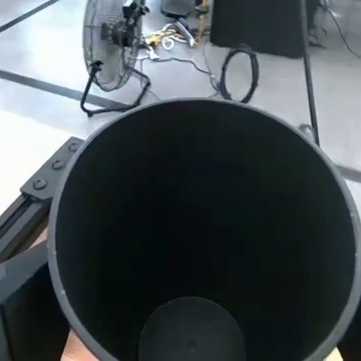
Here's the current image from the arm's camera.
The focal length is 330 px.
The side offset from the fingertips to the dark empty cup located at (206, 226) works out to 0.2 inches right.
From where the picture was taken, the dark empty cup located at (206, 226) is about 5.3 inches away.
